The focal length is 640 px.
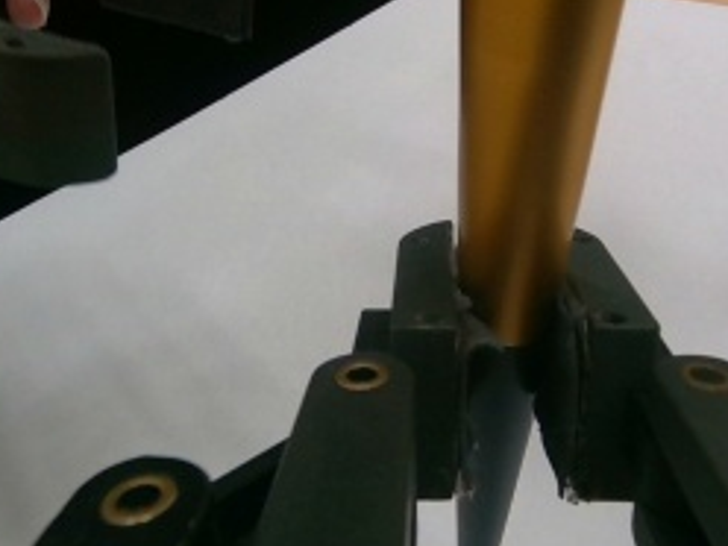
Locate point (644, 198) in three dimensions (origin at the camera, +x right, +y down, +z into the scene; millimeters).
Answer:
(128, -34, 277)

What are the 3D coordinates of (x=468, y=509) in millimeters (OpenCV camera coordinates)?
(17, 38, 102)

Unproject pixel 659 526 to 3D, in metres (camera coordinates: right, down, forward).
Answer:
(0.033, 0.029, 0.069)

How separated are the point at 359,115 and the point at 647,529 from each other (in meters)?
0.365

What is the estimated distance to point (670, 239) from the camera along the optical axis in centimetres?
25.5

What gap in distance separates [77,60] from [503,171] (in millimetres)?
72

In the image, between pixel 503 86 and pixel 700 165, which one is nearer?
pixel 503 86

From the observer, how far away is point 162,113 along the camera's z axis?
1.025 metres

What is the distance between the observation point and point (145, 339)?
0.319 meters

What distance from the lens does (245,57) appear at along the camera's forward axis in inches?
42.53

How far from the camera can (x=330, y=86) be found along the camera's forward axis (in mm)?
452

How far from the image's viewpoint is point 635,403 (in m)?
0.073

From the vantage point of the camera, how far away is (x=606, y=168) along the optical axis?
29.9cm

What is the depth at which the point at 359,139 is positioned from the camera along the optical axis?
15.35 inches

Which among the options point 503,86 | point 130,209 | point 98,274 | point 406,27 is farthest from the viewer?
point 406,27

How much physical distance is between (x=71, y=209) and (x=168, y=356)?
174mm

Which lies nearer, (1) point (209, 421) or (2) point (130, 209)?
(1) point (209, 421)

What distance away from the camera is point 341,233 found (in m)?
0.330

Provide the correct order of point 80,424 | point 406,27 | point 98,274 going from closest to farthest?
point 80,424 < point 98,274 < point 406,27

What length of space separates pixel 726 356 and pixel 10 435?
0.296 meters

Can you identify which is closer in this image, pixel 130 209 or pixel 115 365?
pixel 115 365

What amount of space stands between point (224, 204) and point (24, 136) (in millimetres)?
283

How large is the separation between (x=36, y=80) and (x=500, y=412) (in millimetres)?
82
